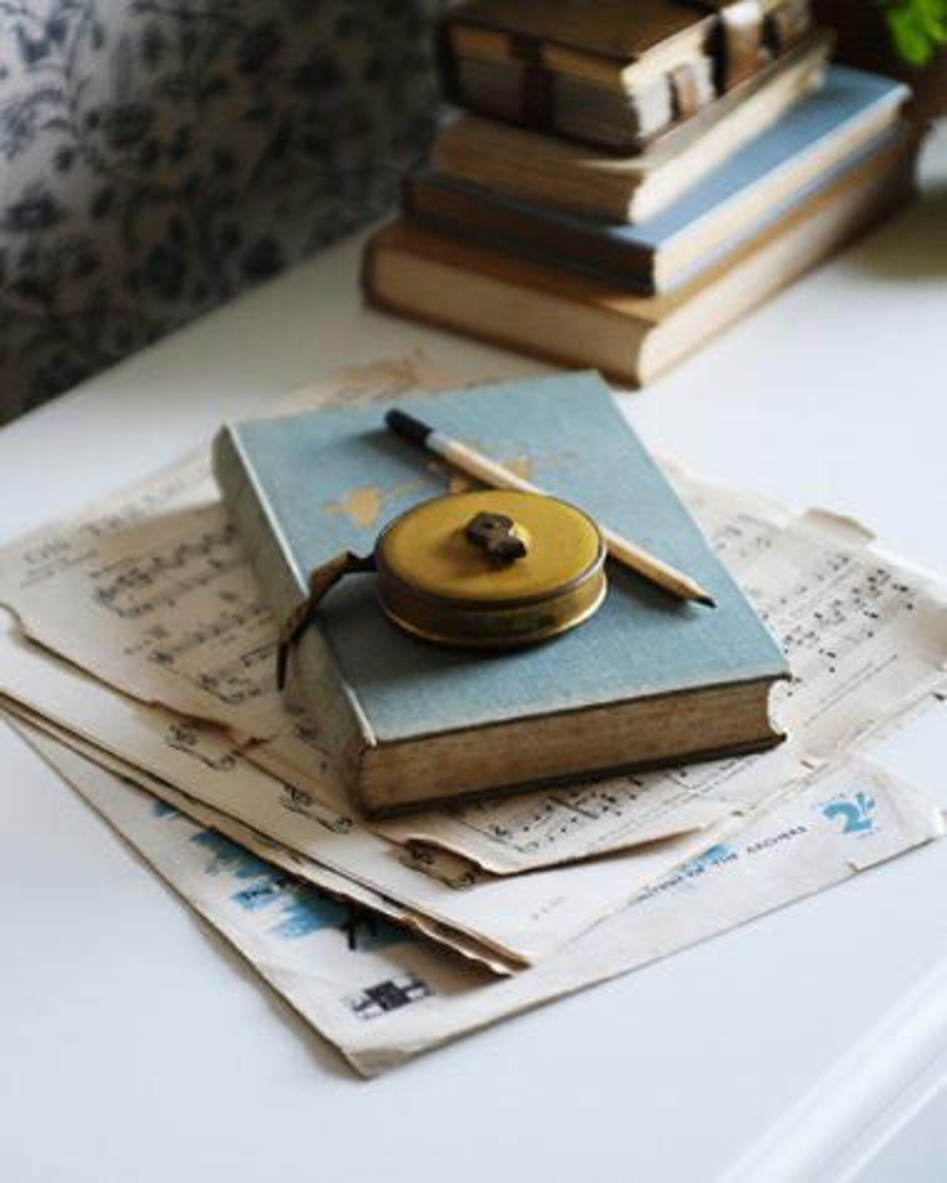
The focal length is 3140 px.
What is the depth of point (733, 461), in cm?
110.8
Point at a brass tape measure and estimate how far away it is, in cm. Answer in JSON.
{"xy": [477, 571], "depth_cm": 93.3}
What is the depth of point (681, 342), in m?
1.174
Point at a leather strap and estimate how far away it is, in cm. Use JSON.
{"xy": [315, 601], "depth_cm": 95.4}
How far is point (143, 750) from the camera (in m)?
0.954
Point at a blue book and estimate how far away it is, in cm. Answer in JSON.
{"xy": [519, 693], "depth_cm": 91.7}
